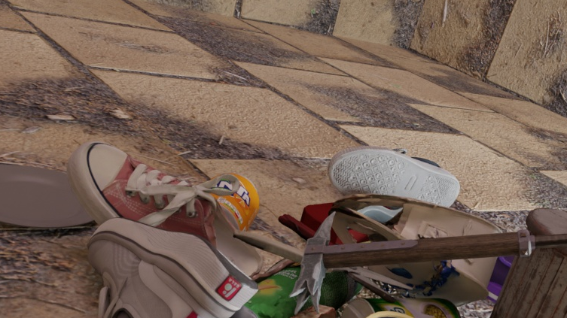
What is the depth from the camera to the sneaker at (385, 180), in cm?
109.0
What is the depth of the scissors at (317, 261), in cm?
75.0
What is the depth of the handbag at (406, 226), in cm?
81.5
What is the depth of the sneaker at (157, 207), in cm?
74.6
